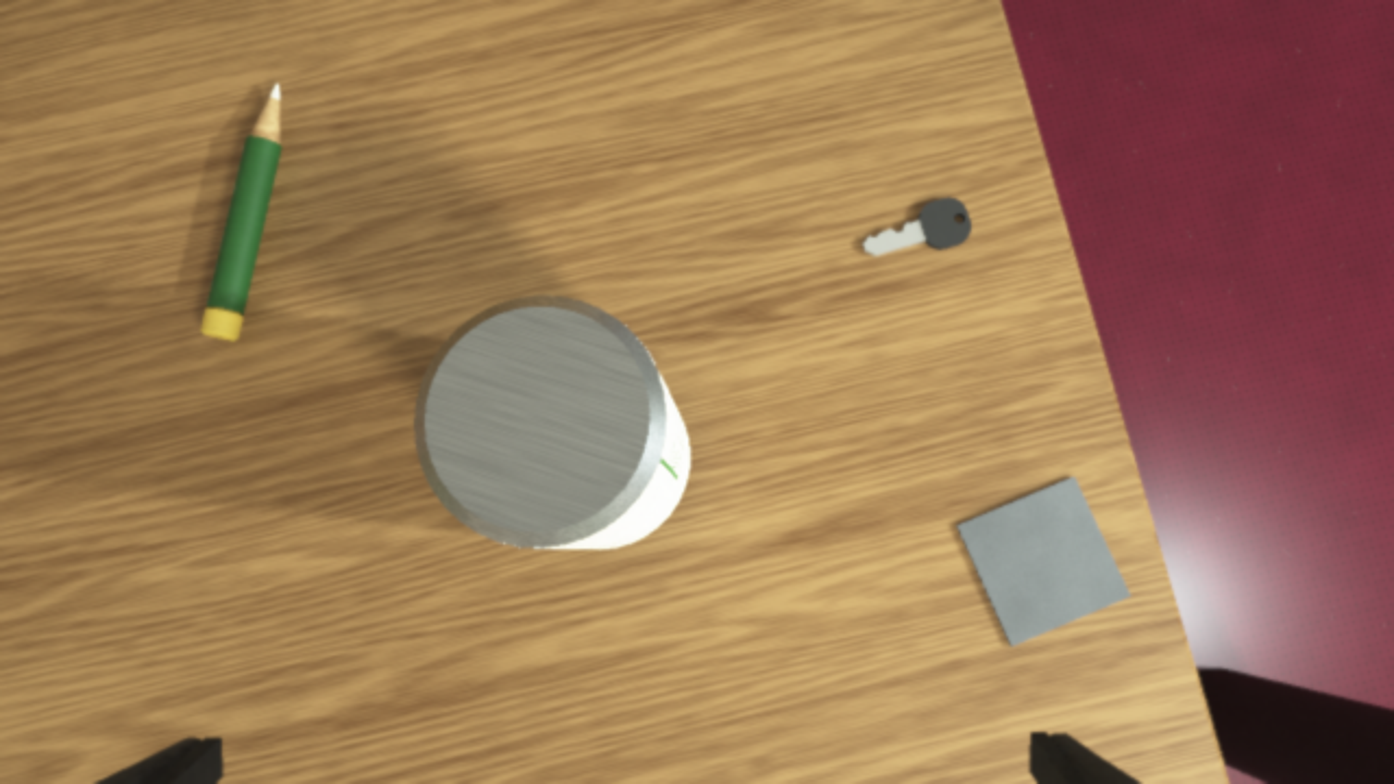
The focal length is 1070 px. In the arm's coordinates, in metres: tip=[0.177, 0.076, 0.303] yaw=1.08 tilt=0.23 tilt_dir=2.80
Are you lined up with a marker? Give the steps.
Marker: pixel (245, 225)
Where the gripper would land: (703, 620)
Gap right in the picture: about -0.169 m
Gap up in the picture: about 0.147 m
Picture right, in the arm's axes = (cos(yaw), sin(yaw)) = (cos(1.08), sin(1.08)) = (0.471, 0.882)
Picture up, in the arm's axes = (-sin(yaw), cos(yaw)) = (-0.882, 0.471)
Move = gap right * picture right + gap up * picture up = -0.169 * (0.471, 0.882) + 0.147 * (-0.882, 0.471) = (-0.209, -0.080) m
Goal = tip + move = (0.177, 0.076) + (-0.209, -0.080) = (-0.032, -0.004) m
Length of the move = sqrt((-0.209)^2 + (-0.080)^2) = 0.224 m
Lined up (within 0.02 m)? 0.224 >= 0.02, so no
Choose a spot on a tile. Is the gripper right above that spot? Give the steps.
Tile: pixel (1042, 560)
Where the gripper would land: (703, 620)
Gap right in the picture: about 0.120 m
Gap up in the picture: about 0.020 m
Picture right, in the arm's axes = (cos(yaw), sin(yaw)) = (cos(1.08), sin(1.08)) = (0.471, 0.882)
Picture up, in the arm's axes = (-sin(yaw), cos(yaw)) = (-0.882, 0.471)
Move = gap right * picture right + gap up * picture up = 0.120 * (0.471, 0.882) + 0.020 * (-0.882, 0.471) = (0.039, 0.115) m
Goal = tip + move = (0.177, 0.076) + (0.039, 0.115) = (0.216, 0.191) m
Length of the move = sqrt(0.039^2 + 0.115^2) = 0.121 m
Lined up (within 0.02 m)? 0.121 >= 0.02, so no
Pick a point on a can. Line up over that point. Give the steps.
Can: pixel (549, 427)
Where the gripper would land: (703, 620)
Gap right in the picture: about -0.034 m
Gap up in the picture: about 0.055 m
Picture right, in the arm's axes = (cos(yaw), sin(yaw)) = (cos(1.08), sin(1.08)) = (0.471, 0.882)
Picture up, in the arm's axes = (-sin(yaw), cos(yaw)) = (-0.882, 0.471)
Move = gap right * picture right + gap up * picture up = -0.034 * (0.471, 0.882) + 0.055 * (-0.882, 0.471) = (-0.065, -0.004) m
Goal = tip + move = (0.177, 0.076) + (-0.065, -0.004) = (0.112, 0.072) m
Length of the move = sqrt((-0.065)^2 + (-0.004)^2) = 0.065 m
Lined up already (within 0.02 m)? 0.065 >= 0.02, so no
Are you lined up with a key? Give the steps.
Key: pixel (926, 229)
Where the gripper would land: (703, 620)
Gap right in the picture: about 0.084 m
Gap up in the picture: about 0.141 m
Picture right, in the arm's axes = (cos(yaw), sin(yaw)) = (cos(1.08), sin(1.08)) = (0.471, 0.882)
Picture up, in the arm's axes = (-sin(yaw), cos(yaw)) = (-0.882, 0.471)
Move = gap right * picture right + gap up * picture up = 0.084 * (0.471, 0.882) + 0.141 * (-0.882, 0.471) = (-0.085, 0.140) m
Goal = tip + move = (0.177, 0.076) + (-0.085, 0.140) = (0.092, 0.216) m
Length of the move = sqrt((-0.085)^2 + 0.140^2) = 0.164 m
Lined up (within 0.02 m)? 0.164 >= 0.02, so no
